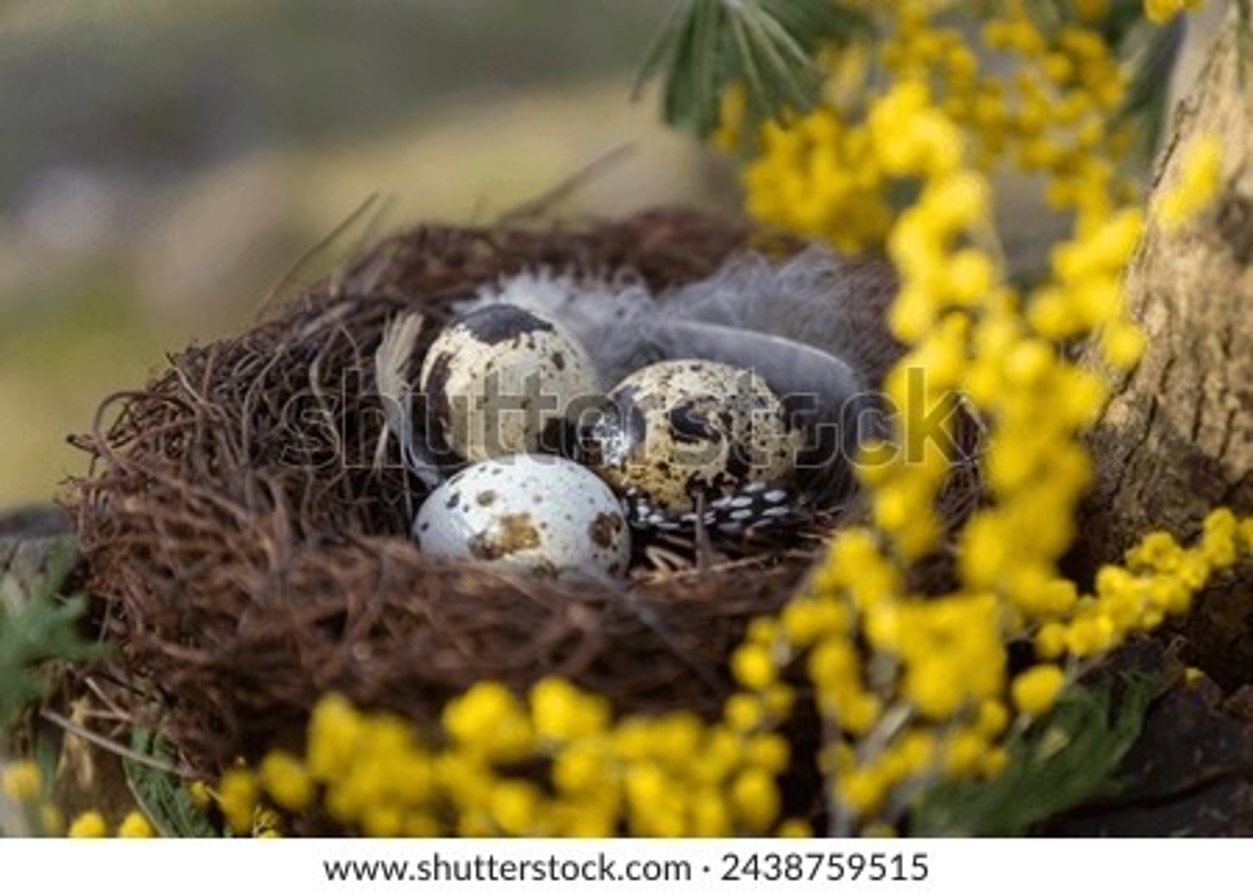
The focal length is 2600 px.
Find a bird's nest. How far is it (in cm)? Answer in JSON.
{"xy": [324, 530], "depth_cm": 35.6}
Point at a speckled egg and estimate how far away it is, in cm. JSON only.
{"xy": [691, 435], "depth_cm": 38.6}
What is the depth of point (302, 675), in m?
0.34
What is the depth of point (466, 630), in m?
0.33
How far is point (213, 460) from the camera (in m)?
0.37
